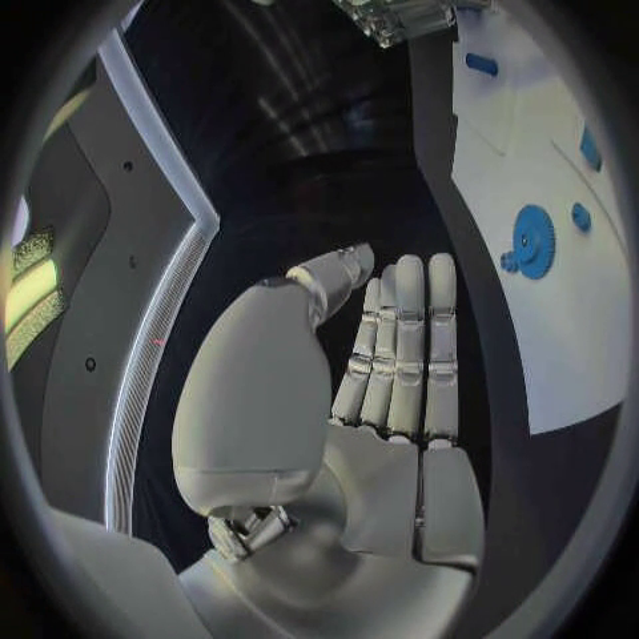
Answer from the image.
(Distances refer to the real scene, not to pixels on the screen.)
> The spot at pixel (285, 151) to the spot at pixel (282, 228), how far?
40.9 cm.
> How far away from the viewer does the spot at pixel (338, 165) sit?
86.9 cm.
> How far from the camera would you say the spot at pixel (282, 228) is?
92.0 cm.
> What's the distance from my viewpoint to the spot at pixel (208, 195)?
134.6 cm.
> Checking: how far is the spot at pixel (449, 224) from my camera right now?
35.7 cm.
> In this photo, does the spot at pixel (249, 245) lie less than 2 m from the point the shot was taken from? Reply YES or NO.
YES.
